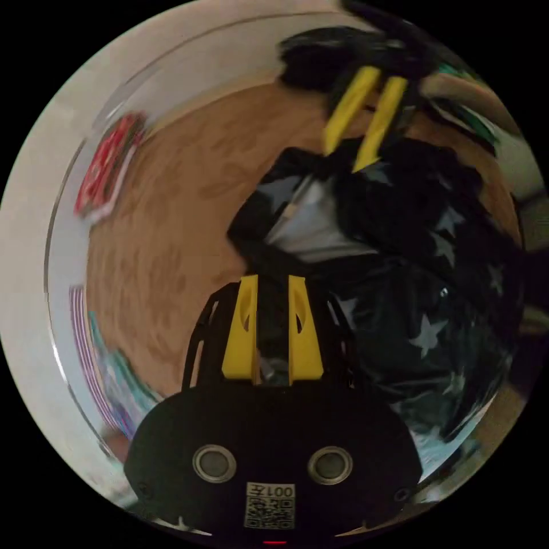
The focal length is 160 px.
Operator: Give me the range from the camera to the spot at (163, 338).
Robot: about 0.305 m
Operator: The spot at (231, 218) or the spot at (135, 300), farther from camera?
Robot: the spot at (135, 300)
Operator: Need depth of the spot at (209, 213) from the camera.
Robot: about 0.268 m
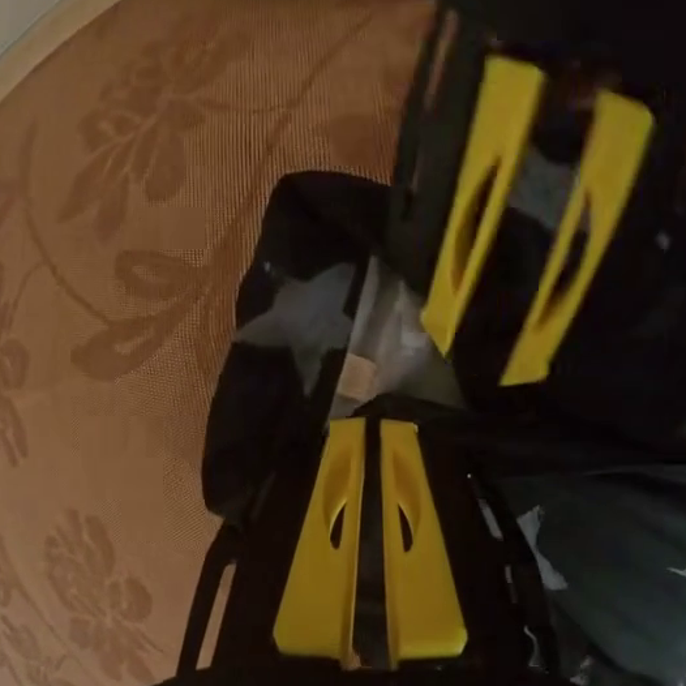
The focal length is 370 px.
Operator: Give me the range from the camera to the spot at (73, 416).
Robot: about 0.225 m
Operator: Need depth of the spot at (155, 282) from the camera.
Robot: about 0.217 m
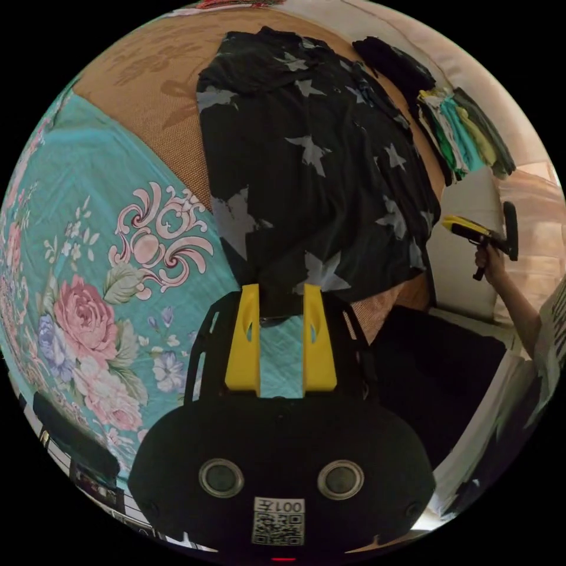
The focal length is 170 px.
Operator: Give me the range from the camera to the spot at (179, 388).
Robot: about 0.157 m
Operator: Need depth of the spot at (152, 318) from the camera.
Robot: about 0.140 m
